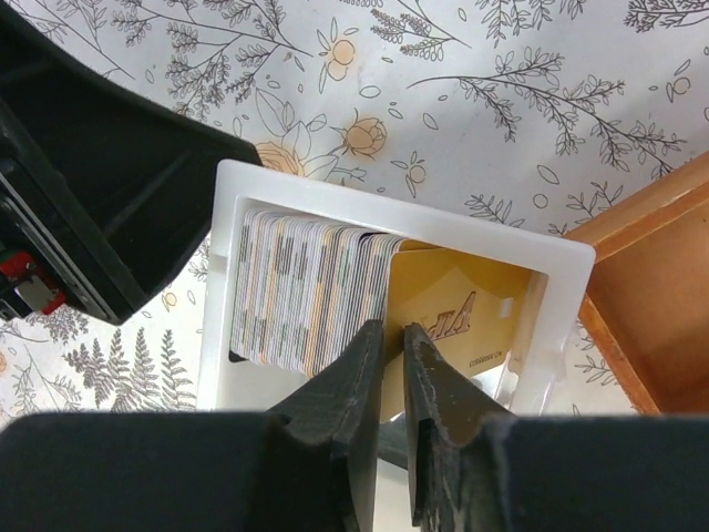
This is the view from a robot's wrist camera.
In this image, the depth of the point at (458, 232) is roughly 0.138 meters.
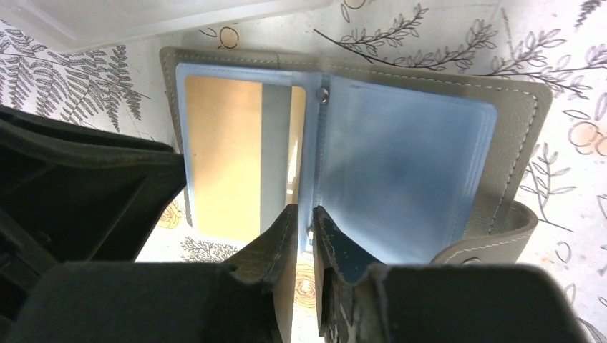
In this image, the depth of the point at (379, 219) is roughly 0.134 meters.
